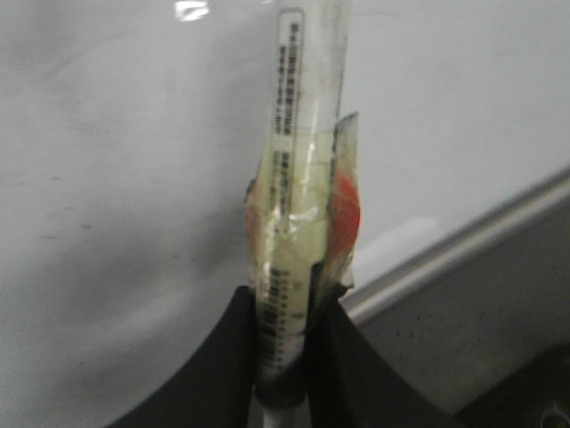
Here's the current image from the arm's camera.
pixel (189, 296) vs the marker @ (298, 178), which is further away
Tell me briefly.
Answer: Looks like pixel (189, 296).
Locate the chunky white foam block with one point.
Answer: This photo doesn't show any chunky white foam block.
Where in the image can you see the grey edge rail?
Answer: (463, 245)
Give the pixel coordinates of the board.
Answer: (117, 178)
